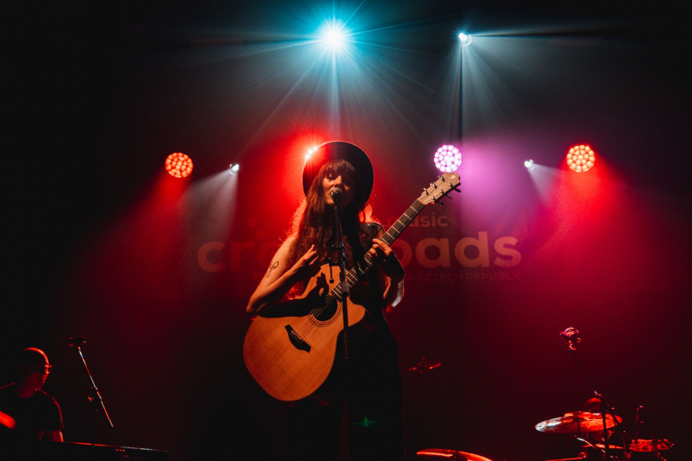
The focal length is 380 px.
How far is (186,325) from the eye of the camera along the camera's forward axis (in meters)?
5.89

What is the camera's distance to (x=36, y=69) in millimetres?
5707

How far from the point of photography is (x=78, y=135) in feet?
20.5

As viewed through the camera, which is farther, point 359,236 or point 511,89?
point 511,89

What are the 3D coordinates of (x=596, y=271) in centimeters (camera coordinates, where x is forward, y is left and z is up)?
(604, -395, -64)

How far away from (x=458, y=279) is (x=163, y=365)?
4.68 metres

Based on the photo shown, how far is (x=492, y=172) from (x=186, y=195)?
200 inches

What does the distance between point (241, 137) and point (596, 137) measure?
19.6 ft

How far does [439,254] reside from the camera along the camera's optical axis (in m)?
6.12

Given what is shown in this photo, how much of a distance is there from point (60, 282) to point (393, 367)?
245 inches

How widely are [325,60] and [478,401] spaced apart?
5.83m

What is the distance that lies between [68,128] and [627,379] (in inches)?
377

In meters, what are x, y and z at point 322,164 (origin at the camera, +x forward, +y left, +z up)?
(2.57, 0.16, 0.44)

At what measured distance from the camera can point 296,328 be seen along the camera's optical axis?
2133 mm

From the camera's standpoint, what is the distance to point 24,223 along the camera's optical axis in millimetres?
6031

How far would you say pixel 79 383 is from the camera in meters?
5.75

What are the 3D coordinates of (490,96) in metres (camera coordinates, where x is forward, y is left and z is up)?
(6.54, -2.47, 2.29)

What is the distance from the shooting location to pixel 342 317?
2049 mm

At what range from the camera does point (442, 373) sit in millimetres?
5781

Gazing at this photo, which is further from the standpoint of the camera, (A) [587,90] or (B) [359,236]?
(A) [587,90]
